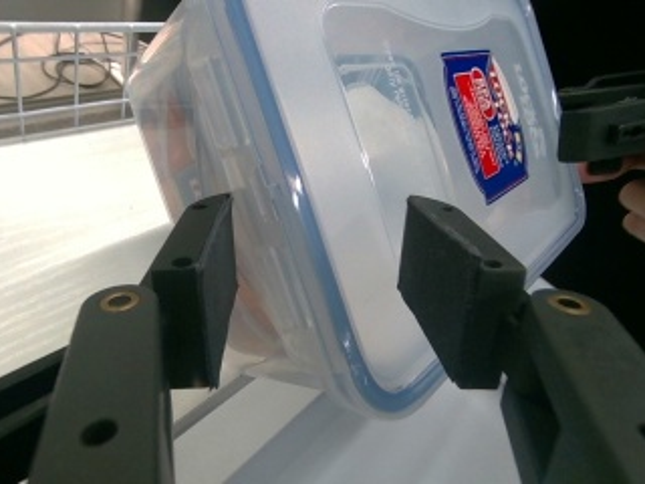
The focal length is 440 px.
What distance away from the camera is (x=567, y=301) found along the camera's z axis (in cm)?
7.8

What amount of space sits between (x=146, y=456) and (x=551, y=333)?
59mm

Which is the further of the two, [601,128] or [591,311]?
[601,128]

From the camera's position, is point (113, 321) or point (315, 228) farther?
point (315, 228)

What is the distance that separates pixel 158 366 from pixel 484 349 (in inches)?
2.37

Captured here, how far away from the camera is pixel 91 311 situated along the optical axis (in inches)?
2.70

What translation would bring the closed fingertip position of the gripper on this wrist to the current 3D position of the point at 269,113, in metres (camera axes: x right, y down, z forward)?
(-0.015, -0.034, -0.004)

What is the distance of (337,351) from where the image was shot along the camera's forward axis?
12.1 cm

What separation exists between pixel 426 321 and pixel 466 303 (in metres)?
0.02

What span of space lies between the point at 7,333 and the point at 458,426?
15.64 inches

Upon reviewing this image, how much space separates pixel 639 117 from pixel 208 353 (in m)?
0.23

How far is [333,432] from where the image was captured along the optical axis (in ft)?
1.21

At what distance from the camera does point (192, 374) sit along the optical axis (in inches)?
3.32

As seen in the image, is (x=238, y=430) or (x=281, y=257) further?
(x=238, y=430)

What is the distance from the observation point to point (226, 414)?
0.33m

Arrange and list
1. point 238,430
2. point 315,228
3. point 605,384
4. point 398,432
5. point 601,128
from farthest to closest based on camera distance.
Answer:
1. point 398,432
2. point 238,430
3. point 601,128
4. point 315,228
5. point 605,384

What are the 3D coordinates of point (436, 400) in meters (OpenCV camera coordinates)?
(0.110, 0.154, 0.434)

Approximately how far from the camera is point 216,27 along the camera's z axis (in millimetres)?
106

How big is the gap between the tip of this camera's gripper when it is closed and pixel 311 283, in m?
0.01

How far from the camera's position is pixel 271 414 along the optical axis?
0.34 m

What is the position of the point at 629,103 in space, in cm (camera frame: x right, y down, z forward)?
(14.6, -6.6, 21.9)

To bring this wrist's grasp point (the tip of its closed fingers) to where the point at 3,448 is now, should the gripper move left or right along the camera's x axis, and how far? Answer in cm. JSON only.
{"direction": "left", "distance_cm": 4.6}

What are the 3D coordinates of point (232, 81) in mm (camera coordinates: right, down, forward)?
(-23, -41, 110)

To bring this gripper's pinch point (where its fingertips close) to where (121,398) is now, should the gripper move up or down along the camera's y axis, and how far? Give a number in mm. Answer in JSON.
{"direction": "down", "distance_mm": 18}

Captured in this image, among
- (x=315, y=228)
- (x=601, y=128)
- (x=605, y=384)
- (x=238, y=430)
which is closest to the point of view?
(x=605, y=384)

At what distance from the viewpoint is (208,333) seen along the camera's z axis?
0.08 m
